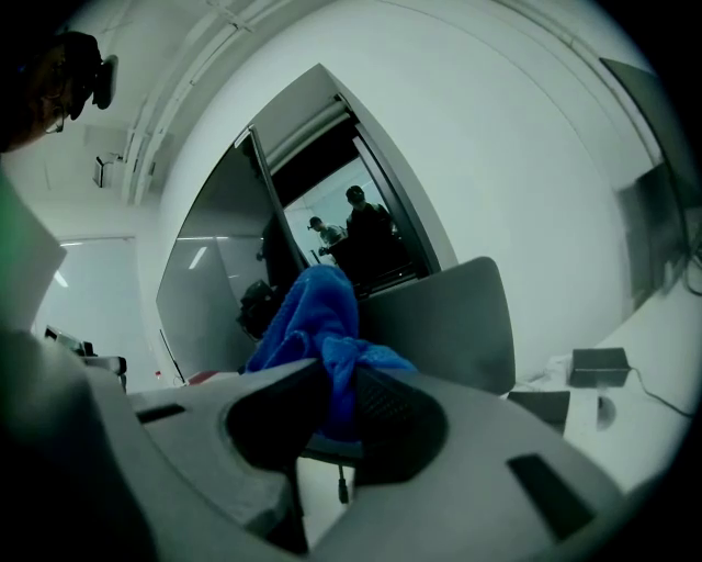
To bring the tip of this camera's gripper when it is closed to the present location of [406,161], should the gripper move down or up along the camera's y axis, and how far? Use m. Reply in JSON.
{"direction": "up", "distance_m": 0.288}

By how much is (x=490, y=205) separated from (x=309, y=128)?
71.6cm

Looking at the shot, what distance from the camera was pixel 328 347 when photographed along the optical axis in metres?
0.103

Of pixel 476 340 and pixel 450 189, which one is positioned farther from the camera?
pixel 450 189

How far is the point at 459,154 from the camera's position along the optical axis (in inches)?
9.11

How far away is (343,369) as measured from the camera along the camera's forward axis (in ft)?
0.313

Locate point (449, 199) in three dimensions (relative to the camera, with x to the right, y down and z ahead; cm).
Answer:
(19.0, -14.4, 25.1)

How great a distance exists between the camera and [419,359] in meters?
0.232

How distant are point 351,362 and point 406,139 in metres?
0.395

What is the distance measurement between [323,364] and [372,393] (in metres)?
0.035

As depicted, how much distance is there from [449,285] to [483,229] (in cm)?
14.0

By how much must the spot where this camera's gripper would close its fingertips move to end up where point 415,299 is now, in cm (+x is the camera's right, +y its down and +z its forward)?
(11.0, -2.4, 12.0)

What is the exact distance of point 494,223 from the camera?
0.736 feet

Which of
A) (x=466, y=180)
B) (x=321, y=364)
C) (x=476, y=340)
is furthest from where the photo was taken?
(x=466, y=180)

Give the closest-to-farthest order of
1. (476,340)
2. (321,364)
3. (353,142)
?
1. (321,364)
2. (476,340)
3. (353,142)

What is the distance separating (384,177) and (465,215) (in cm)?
40.1

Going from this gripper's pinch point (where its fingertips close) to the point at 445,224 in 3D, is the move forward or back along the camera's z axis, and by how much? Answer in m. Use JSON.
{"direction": "forward", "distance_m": 0.151}

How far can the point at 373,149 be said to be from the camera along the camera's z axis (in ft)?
1.687

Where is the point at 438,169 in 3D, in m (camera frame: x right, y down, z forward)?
(0.177, -0.205, 0.251)

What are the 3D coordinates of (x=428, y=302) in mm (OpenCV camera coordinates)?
(121, 33, 219)

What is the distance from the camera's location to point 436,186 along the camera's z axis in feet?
0.844

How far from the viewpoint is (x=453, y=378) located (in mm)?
212

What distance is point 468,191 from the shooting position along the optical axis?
23.6 centimetres

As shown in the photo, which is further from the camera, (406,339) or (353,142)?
(353,142)

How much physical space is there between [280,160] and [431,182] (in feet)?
2.283

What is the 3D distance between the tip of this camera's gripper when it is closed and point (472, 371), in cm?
24.4

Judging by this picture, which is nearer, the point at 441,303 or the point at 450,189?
the point at 441,303
